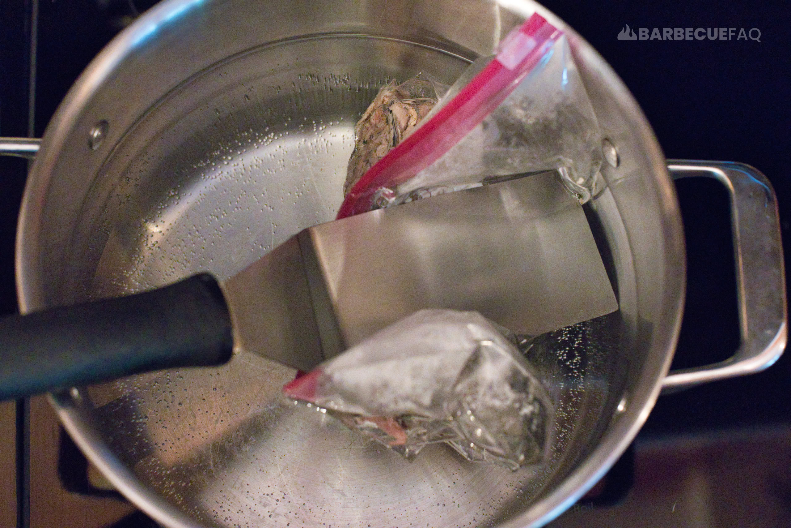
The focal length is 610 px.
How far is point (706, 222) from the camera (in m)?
0.379
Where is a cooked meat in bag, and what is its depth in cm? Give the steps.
Pixel: (437, 390)
Endpoints: (285, 385), (551, 407)
Apparent size = √((551 − 285)² + (407 − 385)²) = 267 px
True size ≈ 12.5 cm
Depth = focal length × true size / apparent size = 610 × 12.5 / 267 = 28.6 cm
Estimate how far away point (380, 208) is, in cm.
33.7
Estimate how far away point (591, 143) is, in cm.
30.6
